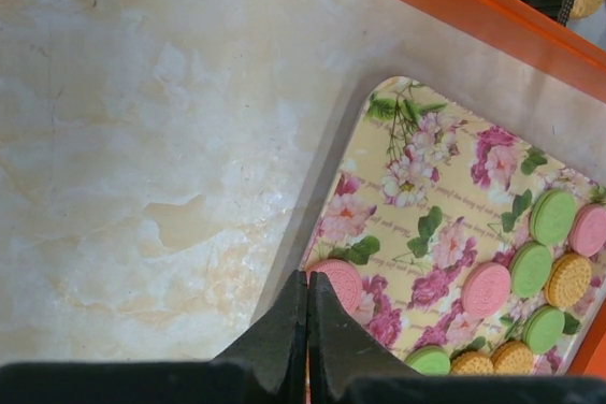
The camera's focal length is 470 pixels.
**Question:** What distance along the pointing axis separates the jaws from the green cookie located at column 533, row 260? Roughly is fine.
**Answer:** 13 cm.

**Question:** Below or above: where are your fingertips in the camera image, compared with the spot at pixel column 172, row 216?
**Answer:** Below.

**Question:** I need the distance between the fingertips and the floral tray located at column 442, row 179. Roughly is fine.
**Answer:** 19 cm.

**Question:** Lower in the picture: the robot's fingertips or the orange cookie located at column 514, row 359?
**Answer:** The orange cookie located at column 514, row 359.

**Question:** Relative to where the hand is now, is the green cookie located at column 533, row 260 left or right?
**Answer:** Right.

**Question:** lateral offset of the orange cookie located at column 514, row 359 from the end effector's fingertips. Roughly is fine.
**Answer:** 17 cm to the right.

